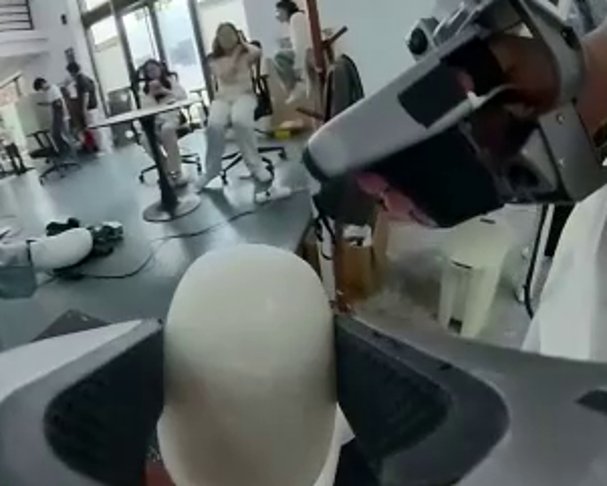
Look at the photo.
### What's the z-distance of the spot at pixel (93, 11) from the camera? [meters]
3.463 meters

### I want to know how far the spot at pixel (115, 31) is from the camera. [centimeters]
368.7 centimeters

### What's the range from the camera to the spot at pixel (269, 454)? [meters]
0.088 meters

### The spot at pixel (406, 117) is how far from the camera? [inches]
4.8 inches

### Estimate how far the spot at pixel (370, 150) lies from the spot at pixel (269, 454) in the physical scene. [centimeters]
11.9 centimeters

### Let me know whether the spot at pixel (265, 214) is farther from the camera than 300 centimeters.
nope

